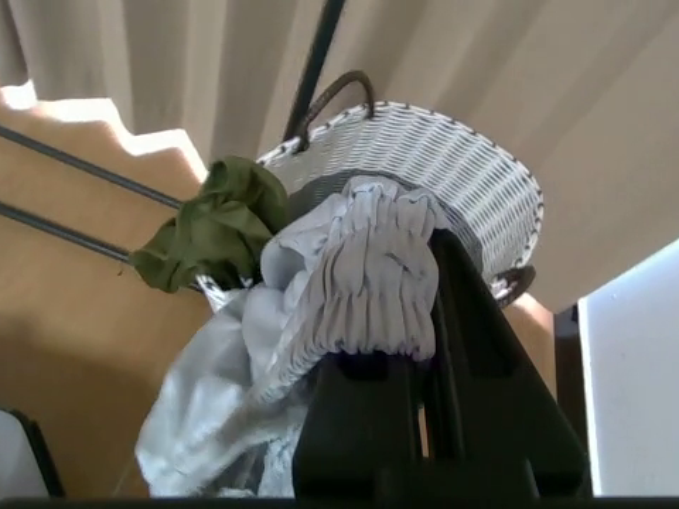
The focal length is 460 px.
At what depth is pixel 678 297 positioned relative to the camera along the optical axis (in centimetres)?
82.9

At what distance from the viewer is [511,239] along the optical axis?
700 millimetres

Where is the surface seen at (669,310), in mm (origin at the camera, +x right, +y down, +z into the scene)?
(647, 109, 839)

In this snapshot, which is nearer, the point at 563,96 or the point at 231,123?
the point at 563,96

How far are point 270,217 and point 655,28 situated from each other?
25.22 inches

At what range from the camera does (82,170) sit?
921 millimetres

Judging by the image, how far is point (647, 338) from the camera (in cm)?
87.2

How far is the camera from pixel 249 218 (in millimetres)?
465

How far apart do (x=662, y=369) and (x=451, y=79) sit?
2.209 feet

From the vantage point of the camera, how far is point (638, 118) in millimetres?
749

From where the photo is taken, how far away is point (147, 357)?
0.792 meters

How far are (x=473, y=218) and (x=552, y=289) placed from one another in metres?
0.451

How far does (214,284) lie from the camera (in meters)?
0.462

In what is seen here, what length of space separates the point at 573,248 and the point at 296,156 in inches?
28.83

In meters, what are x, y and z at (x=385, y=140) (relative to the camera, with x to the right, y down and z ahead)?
(0.073, -0.175, 0.701)

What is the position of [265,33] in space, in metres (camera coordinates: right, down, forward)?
(-0.127, -0.387, 0.811)

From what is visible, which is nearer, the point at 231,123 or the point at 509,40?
the point at 509,40

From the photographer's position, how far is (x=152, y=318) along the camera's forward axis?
2.703 feet

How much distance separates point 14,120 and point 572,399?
51.06 inches

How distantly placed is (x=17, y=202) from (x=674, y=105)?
1144 millimetres
